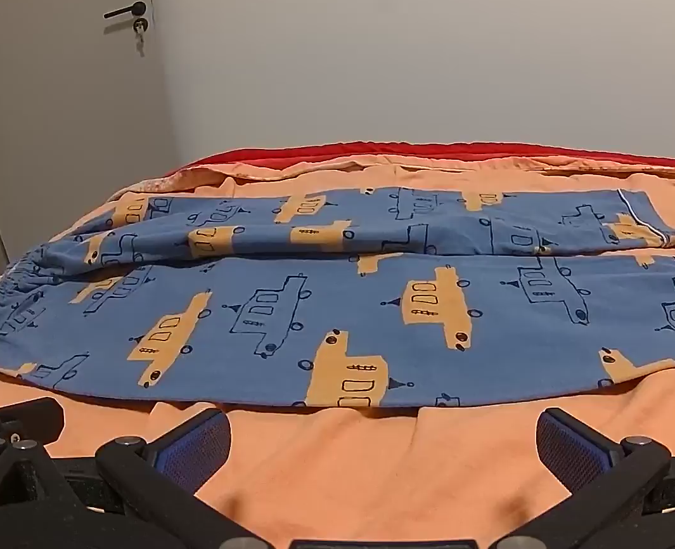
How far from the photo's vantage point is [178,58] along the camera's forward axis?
1.566 m

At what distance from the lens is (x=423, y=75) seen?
4.705 ft

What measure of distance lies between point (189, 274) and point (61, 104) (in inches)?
61.58

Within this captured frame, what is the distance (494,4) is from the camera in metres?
1.278

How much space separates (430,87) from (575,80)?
19.07 inches

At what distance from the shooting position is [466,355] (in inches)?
9.71

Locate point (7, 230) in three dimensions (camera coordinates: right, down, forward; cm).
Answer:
(-135.4, -19.4, 159.2)

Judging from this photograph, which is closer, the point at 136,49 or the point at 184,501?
the point at 184,501

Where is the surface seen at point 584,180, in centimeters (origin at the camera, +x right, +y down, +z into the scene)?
(29.7, -11.8, 51.4)

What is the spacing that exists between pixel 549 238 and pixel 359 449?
9.39 inches

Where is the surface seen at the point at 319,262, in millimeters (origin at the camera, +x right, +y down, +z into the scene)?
(-14, -9, 369)

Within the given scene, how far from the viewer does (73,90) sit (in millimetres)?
1469

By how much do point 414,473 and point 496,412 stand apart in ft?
0.175

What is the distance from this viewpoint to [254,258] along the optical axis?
1.258ft

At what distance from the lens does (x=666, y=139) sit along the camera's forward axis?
1308 mm

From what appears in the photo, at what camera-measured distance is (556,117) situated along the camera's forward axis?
138.9 cm

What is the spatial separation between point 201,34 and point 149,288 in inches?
58.06

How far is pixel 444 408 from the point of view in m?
0.217

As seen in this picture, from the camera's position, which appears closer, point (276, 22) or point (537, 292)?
point (537, 292)

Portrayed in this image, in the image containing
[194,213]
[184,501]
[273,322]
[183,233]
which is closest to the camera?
[184,501]

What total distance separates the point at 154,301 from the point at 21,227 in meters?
1.705

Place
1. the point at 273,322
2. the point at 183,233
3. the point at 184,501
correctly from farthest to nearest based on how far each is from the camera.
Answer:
the point at 183,233, the point at 273,322, the point at 184,501
